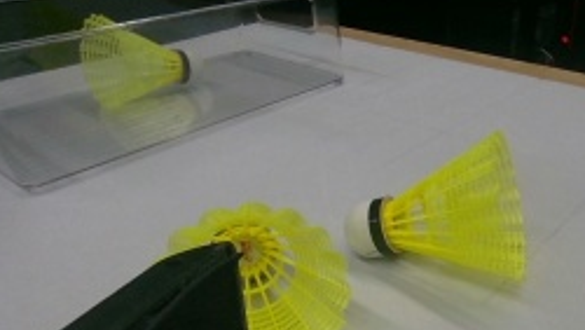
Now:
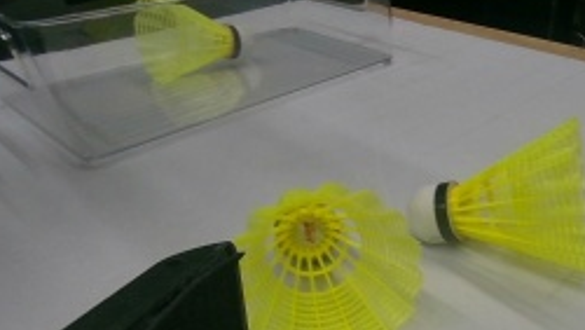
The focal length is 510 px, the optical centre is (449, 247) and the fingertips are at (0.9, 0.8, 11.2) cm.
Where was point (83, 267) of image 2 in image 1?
[17, 294]
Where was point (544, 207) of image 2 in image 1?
[475, 218]
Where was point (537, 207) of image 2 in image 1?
[468, 218]
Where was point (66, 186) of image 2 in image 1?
[5, 213]
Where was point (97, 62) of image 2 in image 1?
[40, 90]
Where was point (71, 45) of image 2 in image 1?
[11, 74]
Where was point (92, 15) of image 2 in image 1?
[31, 43]
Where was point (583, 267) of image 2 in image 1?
[515, 276]
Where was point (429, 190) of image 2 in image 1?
[364, 206]
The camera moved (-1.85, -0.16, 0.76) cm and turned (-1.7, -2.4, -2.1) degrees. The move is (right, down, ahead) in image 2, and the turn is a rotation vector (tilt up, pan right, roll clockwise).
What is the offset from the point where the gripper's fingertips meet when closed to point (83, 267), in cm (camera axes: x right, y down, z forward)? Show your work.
Match in image 1: (17, 294)
Lens distortion: small
With the camera's turn undone = (17, 294) rotated by (1.7, 2.4, 2.1) degrees = (52, 263)
Shift in x = 52 - 83 = -31 px
Pixels from centre = 52 - 449 = -397 px
Depth = (focal length × move right - pixels from centre × move ahead) / shift = (510 × (-1.85) - (-397) × 0.76) / (-31) = (-943.5 - (-301.72)) / (-31) = -641.78 / (-31) = 20.7 cm
Right of the camera ≈ -15.0 cm
Down from the camera ≈ 0.9 cm
From the fingertips = (right, down, depth) - fingertips = (-15.0, 0.9, 20.7) - (0.9, 0.8, 11.2) = (-15.9, 0.1, 9.5) cm
Would the fingertips close on that exact spot? no
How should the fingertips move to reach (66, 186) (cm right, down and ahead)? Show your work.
Match in image 1: (5, 213)
Lens distortion: small
With the camera's turn undone = (5, 213) rotated by (1.7, 2.4, 2.1) degrees = (42, 184)
Shift in x = 42 - 66 = -24 px
Pixels from centre = 42 - 449 = -407 px
Depth = (focal length × move right - pixels from centre × move ahead) / shift = (510 × (-1.85) - (-407) × 0.76) / (-24) = (-943.5 - (-309.32)) / (-24) = -634.18 / (-24) = 26.4 cm
Right of the camera ≈ -20.0 cm
Down from the camera ≈ -3.2 cm
From the fingertips = (right, down, depth) - fingertips = (-20.0, -3.2, 26.4) - (0.9, 0.8, 11.2) = (-20.9, -4.0, 15.2) cm
Would the fingertips close on that exact spot? no
